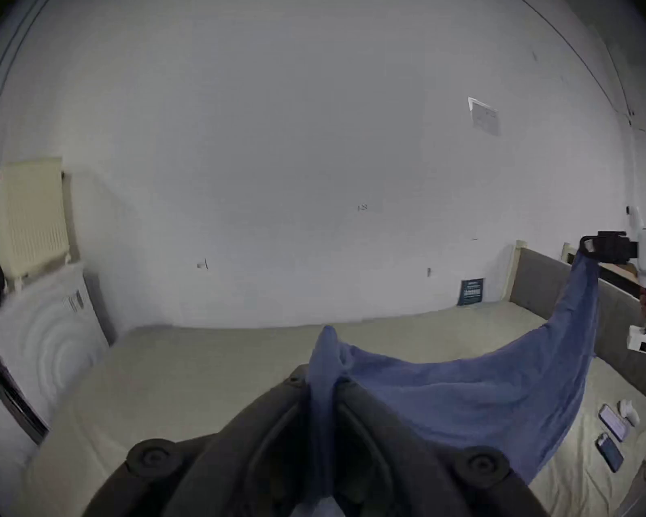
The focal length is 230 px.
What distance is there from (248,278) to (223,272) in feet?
0.347

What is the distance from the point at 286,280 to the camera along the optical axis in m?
0.895

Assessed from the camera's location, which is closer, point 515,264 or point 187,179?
point 187,179

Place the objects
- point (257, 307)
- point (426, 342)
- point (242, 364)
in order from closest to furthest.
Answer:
point (242, 364) < point (426, 342) < point (257, 307)

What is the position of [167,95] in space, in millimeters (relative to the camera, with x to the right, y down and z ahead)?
(-595, -643, 608)

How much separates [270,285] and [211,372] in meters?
0.402

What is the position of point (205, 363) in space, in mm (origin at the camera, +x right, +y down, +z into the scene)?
(-398, 349, 653)

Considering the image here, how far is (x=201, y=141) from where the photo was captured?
0.698 metres

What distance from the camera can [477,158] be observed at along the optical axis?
87.0 cm

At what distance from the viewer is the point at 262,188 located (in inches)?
30.93

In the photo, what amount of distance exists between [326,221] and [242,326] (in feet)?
1.844

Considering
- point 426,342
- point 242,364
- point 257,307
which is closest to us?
point 242,364

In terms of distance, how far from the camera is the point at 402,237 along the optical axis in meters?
0.920

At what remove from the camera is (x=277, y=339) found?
819mm

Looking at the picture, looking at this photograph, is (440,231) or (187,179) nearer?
(187,179)

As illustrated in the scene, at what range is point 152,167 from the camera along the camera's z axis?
688 mm

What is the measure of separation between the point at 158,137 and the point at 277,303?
2.738ft

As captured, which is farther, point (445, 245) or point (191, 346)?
point (445, 245)

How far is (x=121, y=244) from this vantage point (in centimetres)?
74.6

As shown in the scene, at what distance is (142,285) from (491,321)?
1588 millimetres

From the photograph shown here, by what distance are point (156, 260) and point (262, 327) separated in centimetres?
53.8

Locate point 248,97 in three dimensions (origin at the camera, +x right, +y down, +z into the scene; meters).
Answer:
(-0.266, -0.587, 0.679)

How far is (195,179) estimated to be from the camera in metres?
0.736
